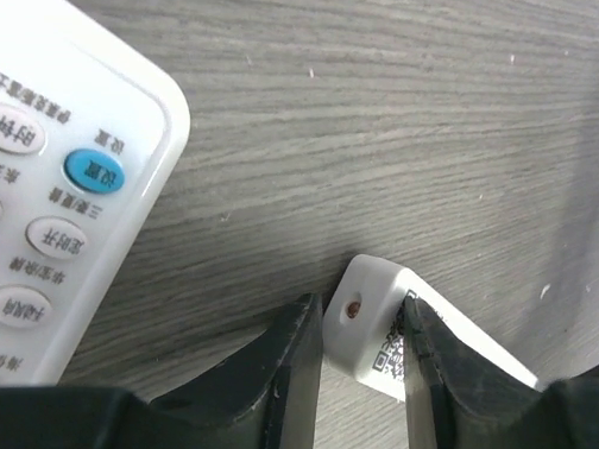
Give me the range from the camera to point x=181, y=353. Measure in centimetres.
approximately 12.9 cm
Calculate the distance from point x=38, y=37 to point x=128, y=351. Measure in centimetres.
approximately 7.0 cm
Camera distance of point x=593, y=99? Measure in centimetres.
approximately 23.9 cm
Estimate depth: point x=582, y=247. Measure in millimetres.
approximately 278 mm
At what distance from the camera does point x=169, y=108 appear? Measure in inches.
approximately 3.5 in
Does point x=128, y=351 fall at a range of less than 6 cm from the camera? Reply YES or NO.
NO
